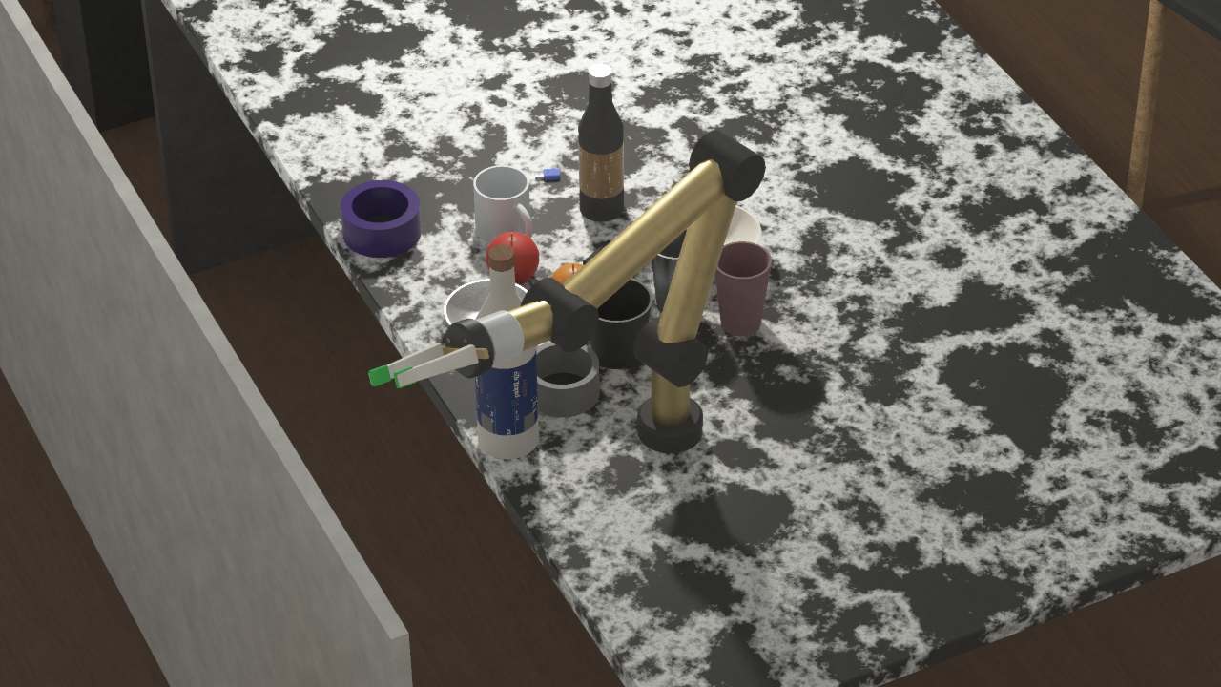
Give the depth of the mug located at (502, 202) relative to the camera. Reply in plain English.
The depth is 4.26 m.
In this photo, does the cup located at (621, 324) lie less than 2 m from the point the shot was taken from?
No.
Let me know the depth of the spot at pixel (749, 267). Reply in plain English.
Roughly 4.16 m.
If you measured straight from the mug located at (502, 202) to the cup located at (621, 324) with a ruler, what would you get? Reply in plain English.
I'd say 0.31 m.
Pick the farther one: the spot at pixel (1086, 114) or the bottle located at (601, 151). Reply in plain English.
The spot at pixel (1086, 114) sits farther back.
